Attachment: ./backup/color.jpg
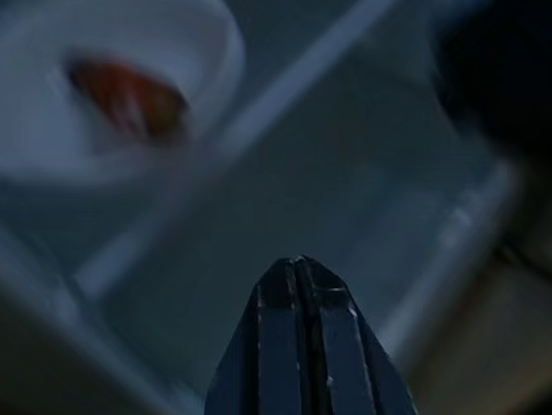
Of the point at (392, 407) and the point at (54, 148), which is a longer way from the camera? The point at (54, 148).
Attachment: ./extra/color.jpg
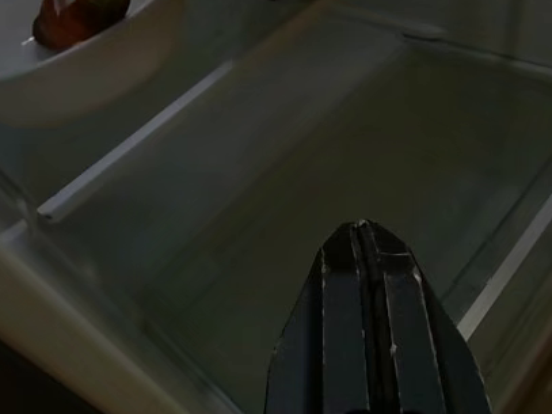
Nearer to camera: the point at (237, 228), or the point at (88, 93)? The point at (88, 93) sits closer.
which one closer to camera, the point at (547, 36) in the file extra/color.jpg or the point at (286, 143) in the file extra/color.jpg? The point at (547, 36) in the file extra/color.jpg is closer.
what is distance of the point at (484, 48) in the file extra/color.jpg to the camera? Looks like 55.3cm.
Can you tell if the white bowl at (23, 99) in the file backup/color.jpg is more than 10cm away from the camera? yes
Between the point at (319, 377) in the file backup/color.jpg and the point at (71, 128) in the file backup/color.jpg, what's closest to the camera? The point at (319, 377) in the file backup/color.jpg sits closer.
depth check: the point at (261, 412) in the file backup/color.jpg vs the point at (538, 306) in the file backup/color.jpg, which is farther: That would be the point at (538, 306) in the file backup/color.jpg.
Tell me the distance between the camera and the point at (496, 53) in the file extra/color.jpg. 54.9cm from the camera.
